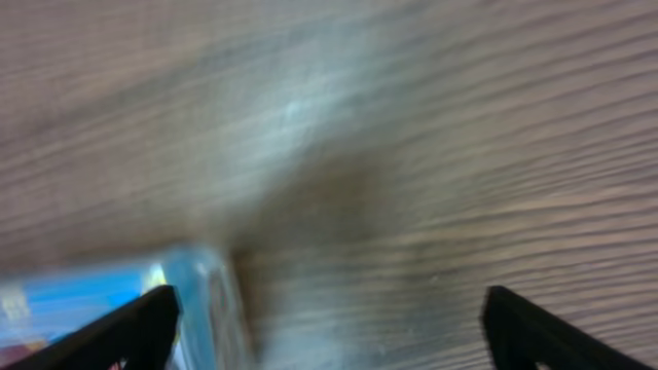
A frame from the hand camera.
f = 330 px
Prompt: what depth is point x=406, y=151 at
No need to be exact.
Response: around 19 cm

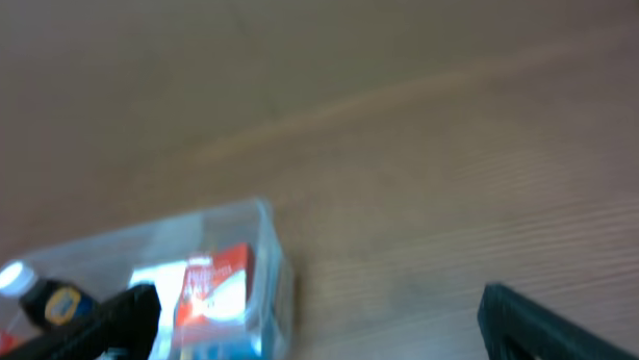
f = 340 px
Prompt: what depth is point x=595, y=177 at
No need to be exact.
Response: around 36 cm

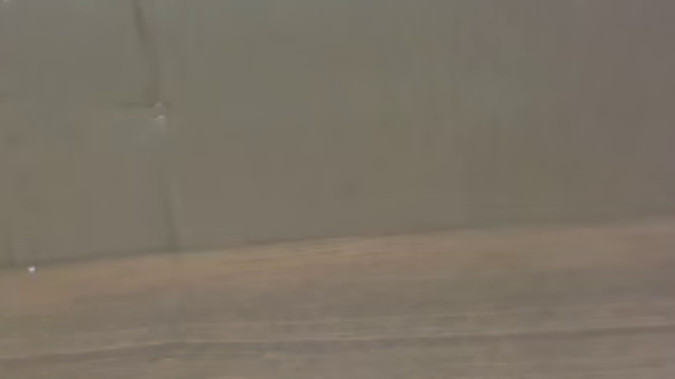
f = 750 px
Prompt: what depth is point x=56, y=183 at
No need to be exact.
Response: around 61 cm

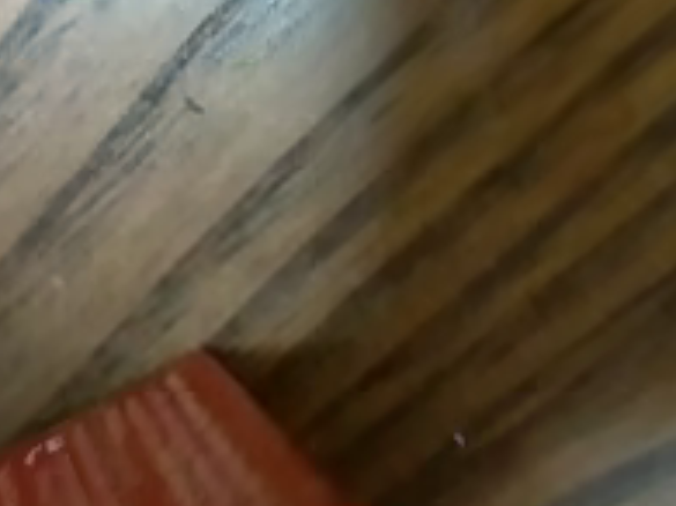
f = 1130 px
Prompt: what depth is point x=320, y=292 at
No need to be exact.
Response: around 9 cm

